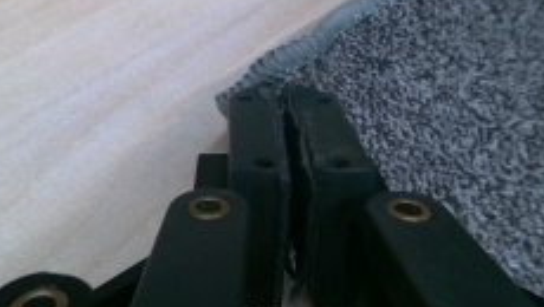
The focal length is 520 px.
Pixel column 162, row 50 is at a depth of 13.0 centimeters.
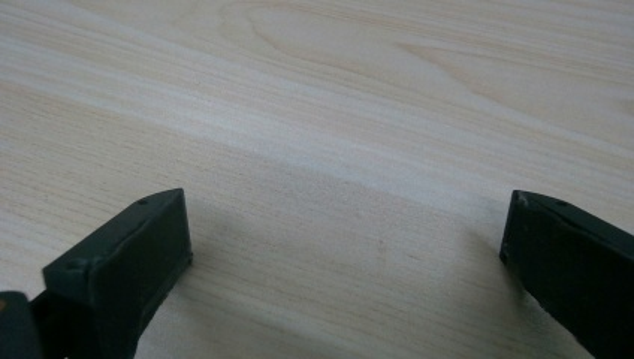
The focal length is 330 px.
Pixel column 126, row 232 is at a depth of 6.1 centimeters.
